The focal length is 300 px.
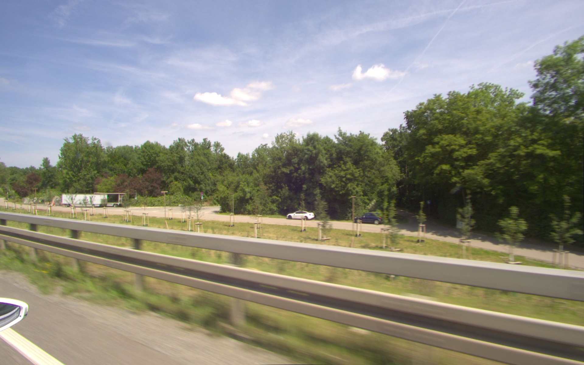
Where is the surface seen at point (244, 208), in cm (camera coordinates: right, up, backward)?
(-914, -368, -5660)

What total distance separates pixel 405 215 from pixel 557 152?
93.3ft

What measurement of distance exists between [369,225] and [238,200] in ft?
86.4

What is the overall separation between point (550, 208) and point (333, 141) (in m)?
31.1

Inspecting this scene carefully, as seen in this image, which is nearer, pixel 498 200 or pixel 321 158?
pixel 498 200

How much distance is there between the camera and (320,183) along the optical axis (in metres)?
52.1

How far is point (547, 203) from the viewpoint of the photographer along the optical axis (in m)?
30.4

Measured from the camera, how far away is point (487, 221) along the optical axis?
35311 millimetres

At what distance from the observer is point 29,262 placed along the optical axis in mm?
5993

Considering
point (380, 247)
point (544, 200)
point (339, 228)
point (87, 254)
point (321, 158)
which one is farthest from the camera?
point (321, 158)

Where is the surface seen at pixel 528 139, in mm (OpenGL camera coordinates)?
(24046, 4744, -30374)

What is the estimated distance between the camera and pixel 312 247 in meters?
24.2

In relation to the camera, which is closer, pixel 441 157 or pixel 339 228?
pixel 441 157

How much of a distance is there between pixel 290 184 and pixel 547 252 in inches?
1494

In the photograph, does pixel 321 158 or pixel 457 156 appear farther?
pixel 321 158

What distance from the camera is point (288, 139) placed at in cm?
7446

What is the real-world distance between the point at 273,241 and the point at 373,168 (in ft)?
89.4

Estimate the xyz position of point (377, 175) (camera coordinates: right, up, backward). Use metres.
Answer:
(13.85, 1.93, -48.67)

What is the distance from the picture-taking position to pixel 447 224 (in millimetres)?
42498

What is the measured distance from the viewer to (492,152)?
36023 millimetres

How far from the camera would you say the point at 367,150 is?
1962 inches

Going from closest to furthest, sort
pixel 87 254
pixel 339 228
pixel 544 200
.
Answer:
1. pixel 87 254
2. pixel 544 200
3. pixel 339 228

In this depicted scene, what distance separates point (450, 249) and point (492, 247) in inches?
172
